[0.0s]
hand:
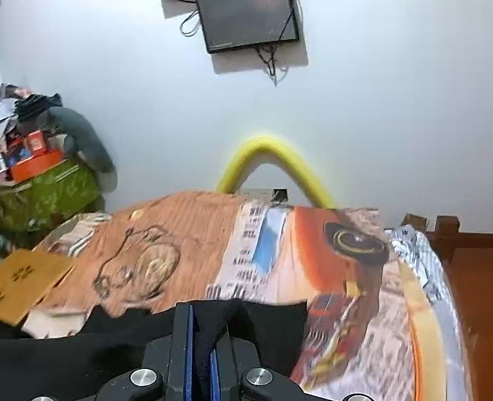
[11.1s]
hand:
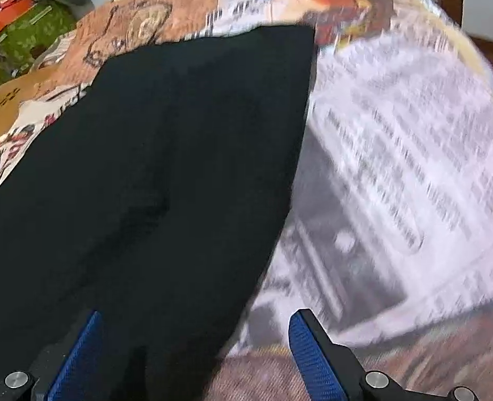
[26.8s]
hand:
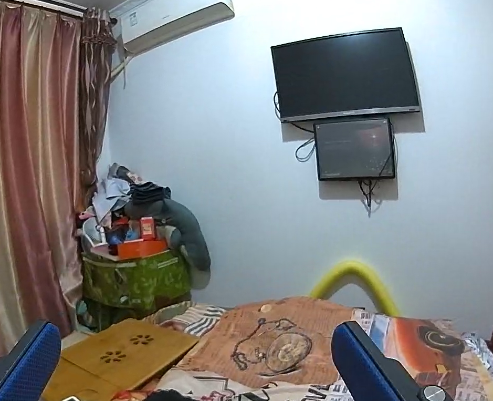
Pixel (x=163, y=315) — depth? 1.21m.
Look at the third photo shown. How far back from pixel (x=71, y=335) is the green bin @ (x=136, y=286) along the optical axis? 0.41m, approximately.
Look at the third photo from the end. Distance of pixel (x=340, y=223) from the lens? About 0.69m.
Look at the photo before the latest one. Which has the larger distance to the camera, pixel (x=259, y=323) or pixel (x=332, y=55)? My answer is pixel (x=332, y=55).
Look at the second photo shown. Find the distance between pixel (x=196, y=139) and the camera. The depth is 0.21m.
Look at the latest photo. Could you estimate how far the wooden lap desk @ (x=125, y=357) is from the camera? Around 0.81m.
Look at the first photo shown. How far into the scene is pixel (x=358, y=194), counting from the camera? Around 1.44m.
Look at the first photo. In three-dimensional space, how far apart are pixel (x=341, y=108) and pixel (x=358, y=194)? My estimate is 0.40m.
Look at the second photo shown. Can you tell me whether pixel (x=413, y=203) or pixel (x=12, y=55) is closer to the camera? Pixel (x=413, y=203) is closer to the camera.
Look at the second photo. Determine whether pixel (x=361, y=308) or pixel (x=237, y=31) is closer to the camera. Pixel (x=361, y=308) sits closer.
